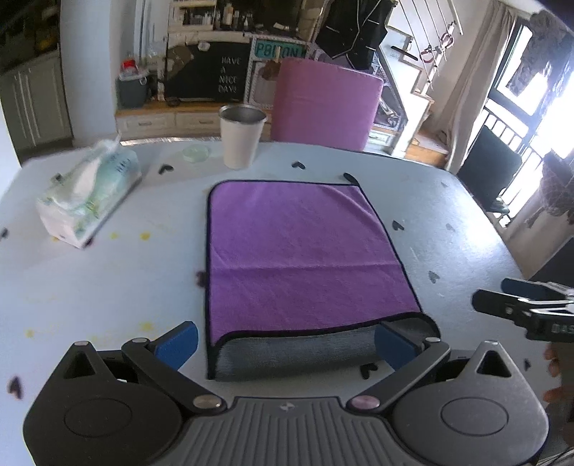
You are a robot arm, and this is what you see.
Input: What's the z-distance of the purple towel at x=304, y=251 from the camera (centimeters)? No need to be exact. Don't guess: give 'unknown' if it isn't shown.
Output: I'd say 38 cm.
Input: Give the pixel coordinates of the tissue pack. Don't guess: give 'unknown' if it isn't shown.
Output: x=87, y=195
